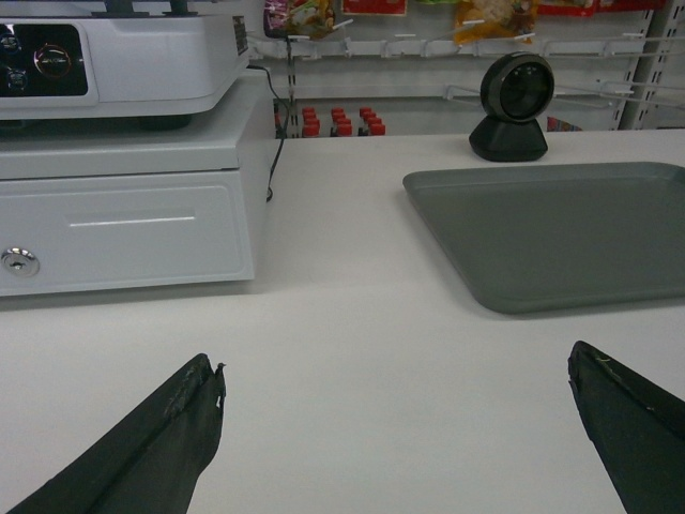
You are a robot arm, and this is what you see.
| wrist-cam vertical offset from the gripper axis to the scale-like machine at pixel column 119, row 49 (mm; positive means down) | -51 |
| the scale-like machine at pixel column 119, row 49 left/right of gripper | left |
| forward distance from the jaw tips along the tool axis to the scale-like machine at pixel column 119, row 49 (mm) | 193 |
